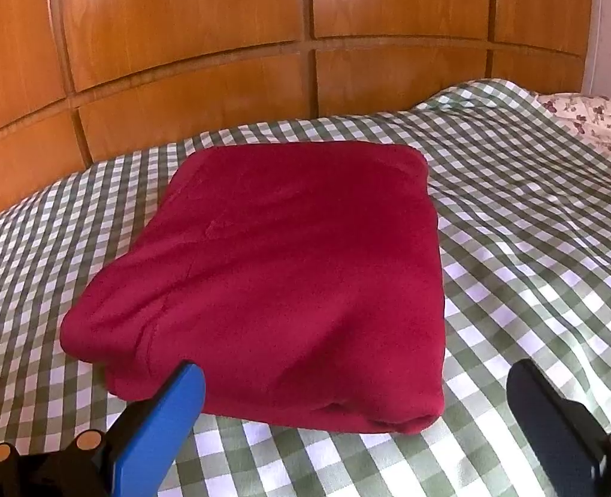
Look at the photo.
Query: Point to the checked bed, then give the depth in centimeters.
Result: <534, 280>, 25.3 centimeters
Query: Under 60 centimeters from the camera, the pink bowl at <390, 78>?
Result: I can't tell, because I don't see any pink bowl.
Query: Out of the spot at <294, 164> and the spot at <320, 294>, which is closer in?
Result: The spot at <320, 294>
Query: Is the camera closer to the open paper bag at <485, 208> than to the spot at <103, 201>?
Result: There isn't an open paper bag in this view.
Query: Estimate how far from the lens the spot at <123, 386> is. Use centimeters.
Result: 19.1 centimeters
